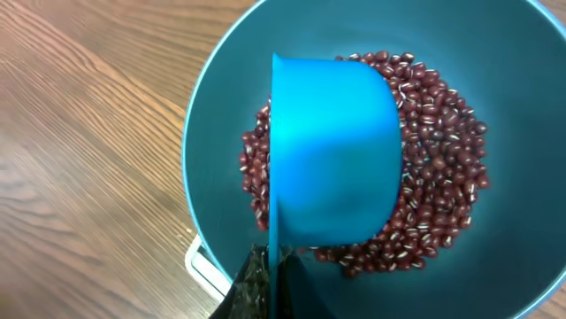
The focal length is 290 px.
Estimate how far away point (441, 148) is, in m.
0.158
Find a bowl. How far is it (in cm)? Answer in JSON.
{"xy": [199, 168], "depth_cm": 14.9}
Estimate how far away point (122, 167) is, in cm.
28.0
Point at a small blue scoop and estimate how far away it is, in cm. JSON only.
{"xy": [332, 151], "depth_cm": 9.5}
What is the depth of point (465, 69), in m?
0.149
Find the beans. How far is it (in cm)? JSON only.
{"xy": [433, 195], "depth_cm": 15.5}
